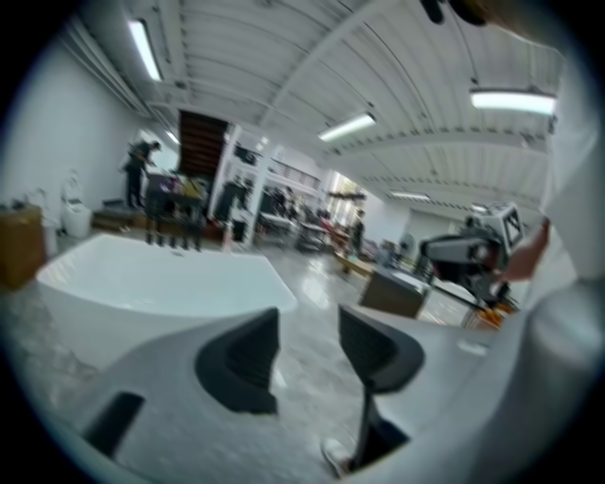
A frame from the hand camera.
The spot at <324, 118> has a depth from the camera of 2.1 metres.
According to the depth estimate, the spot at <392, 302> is 1.0 metres from the camera.
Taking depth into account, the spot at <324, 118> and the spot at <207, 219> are 3.2 metres apart.
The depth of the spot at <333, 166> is 4.0 metres.
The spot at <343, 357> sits 1.0 metres from the camera.
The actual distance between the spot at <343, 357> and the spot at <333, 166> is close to 4.4 metres.
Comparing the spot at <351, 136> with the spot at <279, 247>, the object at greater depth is the spot at <279, 247>.
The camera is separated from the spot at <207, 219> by 2.8 metres.
